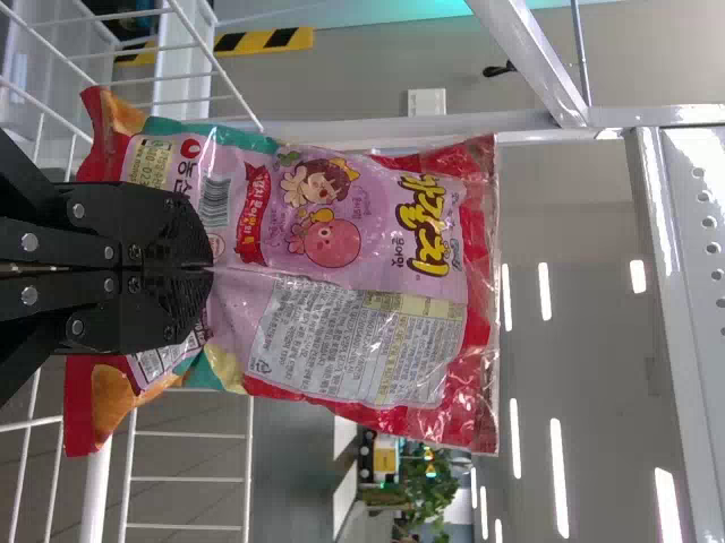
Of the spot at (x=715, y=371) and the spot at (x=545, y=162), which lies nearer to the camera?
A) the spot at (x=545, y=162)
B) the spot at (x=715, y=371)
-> B)
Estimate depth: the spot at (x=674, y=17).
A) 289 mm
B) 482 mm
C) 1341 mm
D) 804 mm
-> C)
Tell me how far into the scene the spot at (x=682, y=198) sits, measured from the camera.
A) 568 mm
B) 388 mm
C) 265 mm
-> C)
